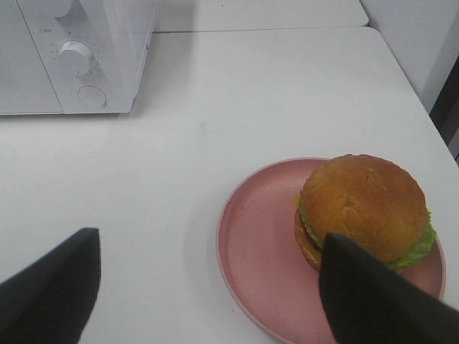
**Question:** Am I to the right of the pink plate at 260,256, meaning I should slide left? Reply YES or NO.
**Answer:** NO.

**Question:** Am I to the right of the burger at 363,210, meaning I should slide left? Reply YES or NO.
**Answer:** NO.

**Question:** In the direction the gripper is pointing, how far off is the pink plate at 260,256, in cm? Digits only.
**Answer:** 21.3

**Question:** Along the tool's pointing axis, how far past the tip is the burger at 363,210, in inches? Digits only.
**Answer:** 6.1

